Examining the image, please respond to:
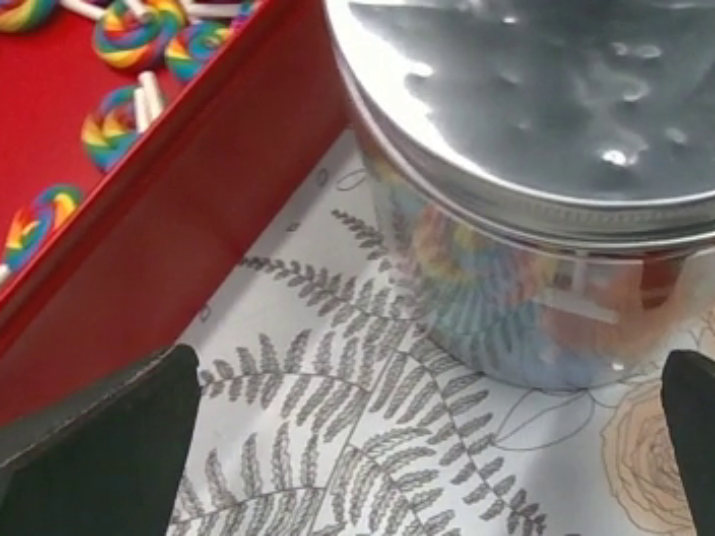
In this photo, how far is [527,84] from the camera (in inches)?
3.87

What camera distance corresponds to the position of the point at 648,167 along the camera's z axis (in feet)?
0.303

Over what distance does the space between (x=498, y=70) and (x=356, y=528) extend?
4.65 inches

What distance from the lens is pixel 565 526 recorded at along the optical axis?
17.5 centimetres

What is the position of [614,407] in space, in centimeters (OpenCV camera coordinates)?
(6.1, 3.3, 18.3)

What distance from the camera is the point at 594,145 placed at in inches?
3.71

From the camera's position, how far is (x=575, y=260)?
0.340ft

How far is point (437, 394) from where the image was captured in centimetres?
18.9

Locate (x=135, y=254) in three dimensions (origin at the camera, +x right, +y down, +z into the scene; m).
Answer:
(-0.045, -0.003, 0.169)

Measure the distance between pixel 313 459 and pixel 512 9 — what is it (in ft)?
0.393

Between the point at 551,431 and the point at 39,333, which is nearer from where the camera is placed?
the point at 39,333

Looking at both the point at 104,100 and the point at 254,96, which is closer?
the point at 254,96

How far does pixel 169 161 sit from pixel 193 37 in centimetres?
7.3

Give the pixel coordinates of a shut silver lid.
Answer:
[626,1]

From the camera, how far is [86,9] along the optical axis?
23.6cm

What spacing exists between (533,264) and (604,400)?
87mm

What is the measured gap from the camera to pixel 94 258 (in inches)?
6.24
